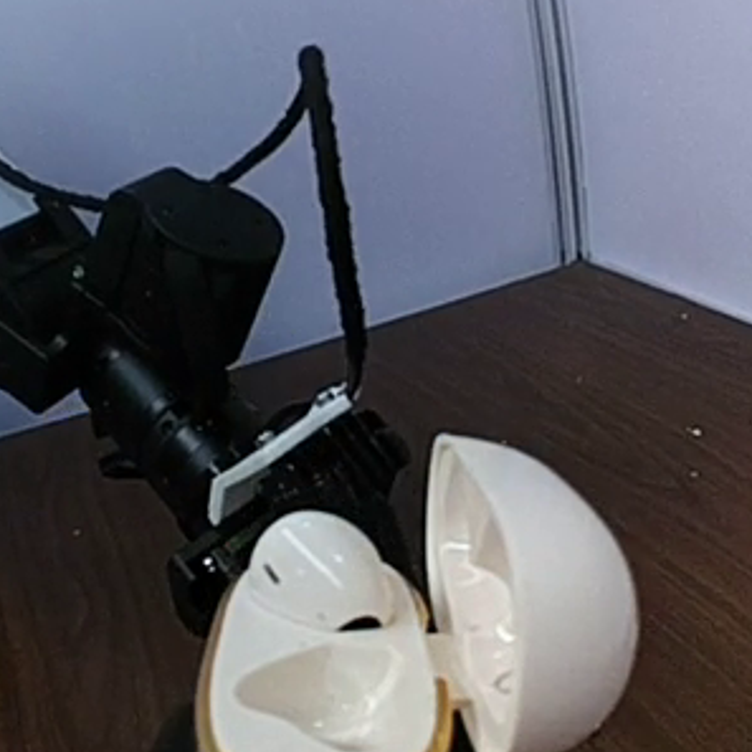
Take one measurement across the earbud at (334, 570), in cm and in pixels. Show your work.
Actual size ≈ 1.5 cm
Edge pixels: (249, 570), (386, 570)
Size in pixels = 386 − 249 = 137 px
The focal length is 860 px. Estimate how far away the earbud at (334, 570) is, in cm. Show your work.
Distance from the camera = focal length × actual size ÷ size in pixels = 860 × 1.5 ÷ 137 = 9.4 cm
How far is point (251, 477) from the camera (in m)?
0.309
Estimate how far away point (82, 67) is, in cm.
75.7
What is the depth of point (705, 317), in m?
0.739
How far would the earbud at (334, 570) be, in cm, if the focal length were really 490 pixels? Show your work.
Distance from the camera = focal length × actual size ÷ size in pixels = 490 × 1.5 ÷ 137 = 5.4 cm
